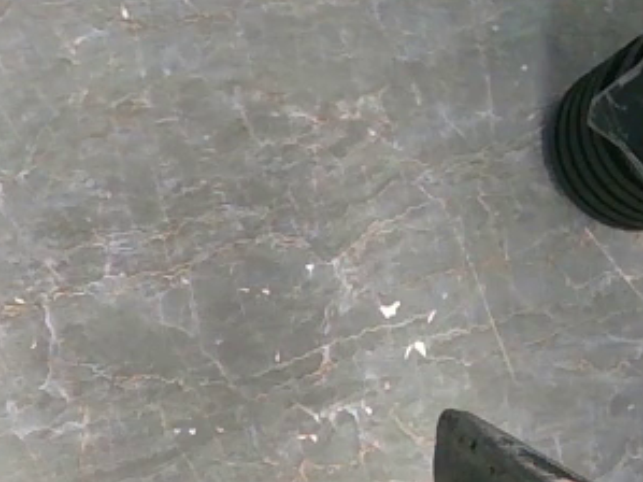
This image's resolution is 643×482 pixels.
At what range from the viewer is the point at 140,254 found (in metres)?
0.44

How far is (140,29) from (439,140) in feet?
0.54

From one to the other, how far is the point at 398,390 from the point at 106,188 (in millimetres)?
177

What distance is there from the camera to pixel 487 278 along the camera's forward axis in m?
0.50

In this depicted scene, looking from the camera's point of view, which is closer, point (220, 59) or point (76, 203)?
point (76, 203)

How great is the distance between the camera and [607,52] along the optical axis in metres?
0.55

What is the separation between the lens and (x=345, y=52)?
49.8 cm

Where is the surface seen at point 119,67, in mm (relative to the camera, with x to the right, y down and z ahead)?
(-100, -85, 455)

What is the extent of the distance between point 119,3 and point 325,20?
0.11 m

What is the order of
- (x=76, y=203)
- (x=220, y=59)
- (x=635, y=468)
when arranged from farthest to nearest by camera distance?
(x=635, y=468) → (x=220, y=59) → (x=76, y=203)

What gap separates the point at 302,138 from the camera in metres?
0.48

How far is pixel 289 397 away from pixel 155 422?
0.221 ft

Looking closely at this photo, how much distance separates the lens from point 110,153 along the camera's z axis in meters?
0.45

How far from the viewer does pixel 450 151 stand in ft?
1.67

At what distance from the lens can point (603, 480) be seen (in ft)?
1.65

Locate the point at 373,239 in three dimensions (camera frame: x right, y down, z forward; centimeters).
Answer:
(2.4, 0.0, 48.4)

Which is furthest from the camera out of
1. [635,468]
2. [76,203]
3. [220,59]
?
[635,468]

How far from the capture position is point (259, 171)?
1.543 feet

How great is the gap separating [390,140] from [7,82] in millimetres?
195

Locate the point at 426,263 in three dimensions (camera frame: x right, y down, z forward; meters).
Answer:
(0.051, 0.013, 0.492)

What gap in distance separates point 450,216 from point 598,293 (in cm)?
9.3
